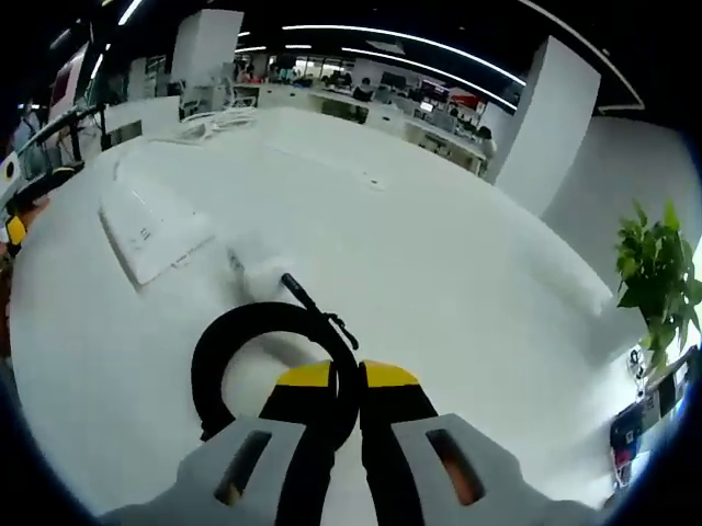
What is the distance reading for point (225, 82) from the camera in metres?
2.269

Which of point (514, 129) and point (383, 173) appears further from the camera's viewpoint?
point (514, 129)

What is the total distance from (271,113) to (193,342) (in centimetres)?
90.4

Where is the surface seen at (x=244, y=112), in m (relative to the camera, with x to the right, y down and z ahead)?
(-0.292, -0.421, 0.495)

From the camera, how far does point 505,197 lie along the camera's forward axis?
0.694 metres

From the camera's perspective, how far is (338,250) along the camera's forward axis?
0.240 m

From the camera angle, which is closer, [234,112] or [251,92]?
[234,112]

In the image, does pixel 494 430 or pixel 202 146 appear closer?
pixel 494 430

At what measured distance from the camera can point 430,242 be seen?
0.985 feet

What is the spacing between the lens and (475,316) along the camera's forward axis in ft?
0.743

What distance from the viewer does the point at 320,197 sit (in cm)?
31.0

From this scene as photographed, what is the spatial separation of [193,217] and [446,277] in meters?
0.304

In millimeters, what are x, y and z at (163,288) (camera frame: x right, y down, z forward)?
(-162, 22, 155)

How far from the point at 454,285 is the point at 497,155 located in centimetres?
262.8

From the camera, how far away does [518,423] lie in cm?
14.4

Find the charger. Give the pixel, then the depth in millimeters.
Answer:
(263, 279), 189 millimeters

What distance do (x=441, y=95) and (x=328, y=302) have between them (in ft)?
17.549

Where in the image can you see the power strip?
[154, 225]

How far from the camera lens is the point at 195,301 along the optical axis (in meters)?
0.157
